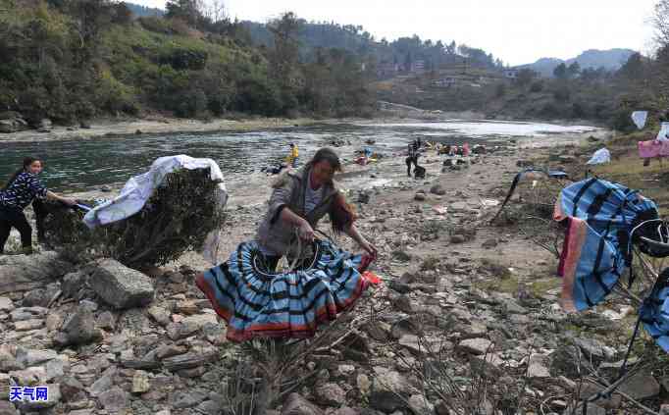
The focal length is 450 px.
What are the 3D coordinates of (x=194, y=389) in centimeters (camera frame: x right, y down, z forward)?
(-101, 131, 323)

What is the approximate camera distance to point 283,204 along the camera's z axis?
9.89 ft

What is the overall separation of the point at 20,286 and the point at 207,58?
212 feet

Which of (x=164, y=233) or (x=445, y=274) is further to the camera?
(x=445, y=274)

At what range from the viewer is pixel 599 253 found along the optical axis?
253 centimetres

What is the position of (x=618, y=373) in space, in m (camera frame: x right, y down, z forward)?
(2.11, 1.23, 3.33)

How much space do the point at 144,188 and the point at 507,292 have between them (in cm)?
445

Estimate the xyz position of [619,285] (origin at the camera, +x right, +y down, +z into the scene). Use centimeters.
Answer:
(170, 46, 267)

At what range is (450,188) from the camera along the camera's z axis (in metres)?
14.9

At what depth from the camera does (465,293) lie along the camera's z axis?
17.4 feet

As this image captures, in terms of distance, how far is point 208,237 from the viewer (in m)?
5.58

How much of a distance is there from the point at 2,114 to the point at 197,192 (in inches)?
1297

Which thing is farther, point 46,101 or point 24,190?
point 46,101

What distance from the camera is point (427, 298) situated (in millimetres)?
5117

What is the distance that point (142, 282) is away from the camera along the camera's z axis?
4.38 metres

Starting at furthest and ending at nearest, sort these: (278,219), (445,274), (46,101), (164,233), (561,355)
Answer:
(46,101)
(445,274)
(164,233)
(561,355)
(278,219)

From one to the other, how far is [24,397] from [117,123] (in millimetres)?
41417

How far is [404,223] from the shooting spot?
9.84 m

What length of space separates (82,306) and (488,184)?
44.9ft

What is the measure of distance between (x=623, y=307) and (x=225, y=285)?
4208 mm

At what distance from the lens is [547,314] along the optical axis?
4.66 metres

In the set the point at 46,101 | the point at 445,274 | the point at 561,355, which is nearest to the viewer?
the point at 561,355

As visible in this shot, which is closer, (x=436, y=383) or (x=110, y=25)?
(x=436, y=383)
